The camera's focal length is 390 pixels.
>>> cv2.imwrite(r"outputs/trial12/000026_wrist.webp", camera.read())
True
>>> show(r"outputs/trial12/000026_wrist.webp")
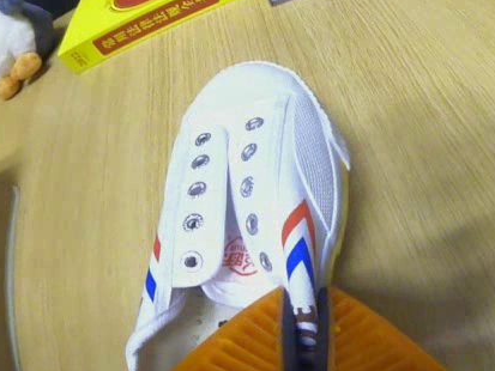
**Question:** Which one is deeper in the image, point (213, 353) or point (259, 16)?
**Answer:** Point (259, 16)

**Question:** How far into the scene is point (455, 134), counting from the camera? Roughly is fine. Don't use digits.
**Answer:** Twenty-three centimetres

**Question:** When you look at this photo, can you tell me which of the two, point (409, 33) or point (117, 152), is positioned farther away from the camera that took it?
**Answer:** Point (117, 152)

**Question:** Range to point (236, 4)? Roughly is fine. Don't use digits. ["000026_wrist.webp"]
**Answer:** Forty-one centimetres

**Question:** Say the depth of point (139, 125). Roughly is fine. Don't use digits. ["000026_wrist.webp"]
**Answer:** Thirty-six centimetres

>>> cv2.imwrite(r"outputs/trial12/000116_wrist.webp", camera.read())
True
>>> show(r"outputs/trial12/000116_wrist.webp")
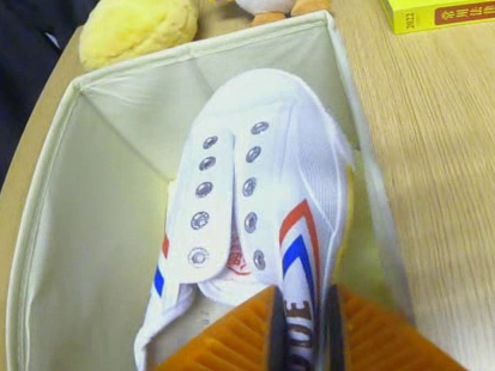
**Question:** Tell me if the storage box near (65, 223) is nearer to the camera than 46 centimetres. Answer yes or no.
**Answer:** Yes

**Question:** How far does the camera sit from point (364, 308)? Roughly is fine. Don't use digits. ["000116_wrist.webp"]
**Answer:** Twelve centimetres

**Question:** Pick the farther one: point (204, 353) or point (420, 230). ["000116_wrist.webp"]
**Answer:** Point (420, 230)

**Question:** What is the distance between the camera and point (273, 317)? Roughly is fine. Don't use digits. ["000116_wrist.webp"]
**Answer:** Twelve centimetres

